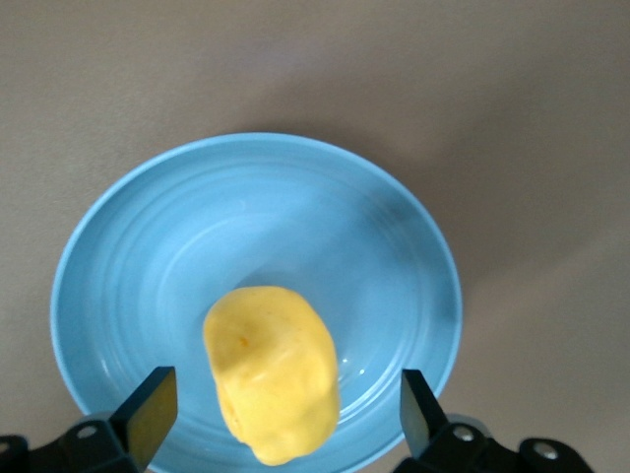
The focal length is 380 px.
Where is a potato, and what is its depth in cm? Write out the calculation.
Location: (274, 370)
Opposite edges: (216, 387), (335, 358)
Apparent size = sqrt((335 - 216)**2 + (387 - 358)**2) = 122 px
Actual size ~ 5.8 cm
Depth = focal length * actual size / apparent size = 380 * 5.8 / 122 = 18.1 cm
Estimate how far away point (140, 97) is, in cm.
17.6
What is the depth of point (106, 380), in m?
0.202
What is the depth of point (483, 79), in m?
0.185
